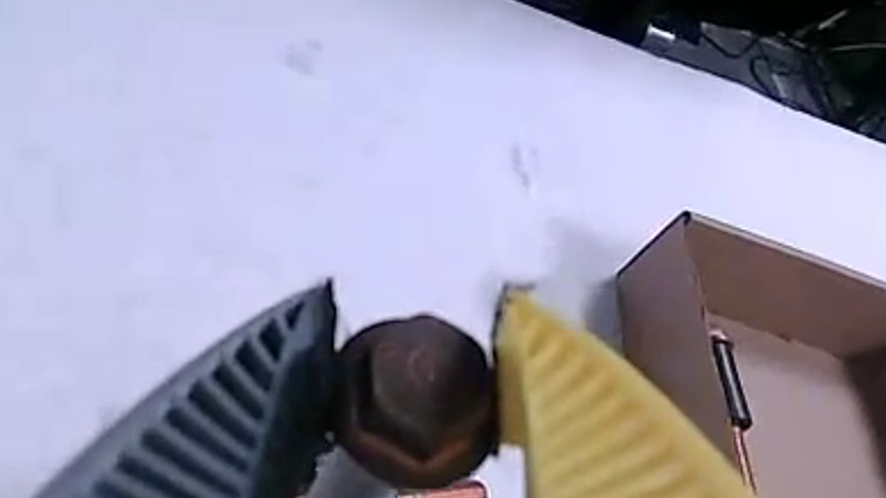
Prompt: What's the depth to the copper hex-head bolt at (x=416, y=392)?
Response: About 11.4 cm.

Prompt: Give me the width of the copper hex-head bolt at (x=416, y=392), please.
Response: About 1.8 cm.

